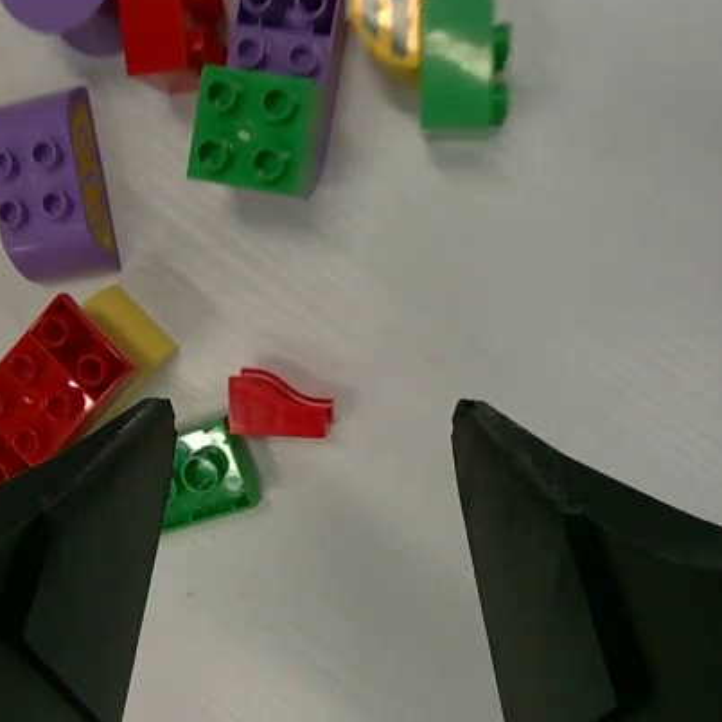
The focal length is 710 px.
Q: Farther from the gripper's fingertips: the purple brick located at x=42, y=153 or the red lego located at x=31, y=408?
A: the purple brick
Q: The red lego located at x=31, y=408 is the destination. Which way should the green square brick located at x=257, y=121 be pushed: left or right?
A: left
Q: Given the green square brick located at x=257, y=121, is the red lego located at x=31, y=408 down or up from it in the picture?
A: down
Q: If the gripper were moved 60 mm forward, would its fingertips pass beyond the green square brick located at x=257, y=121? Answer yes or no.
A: no
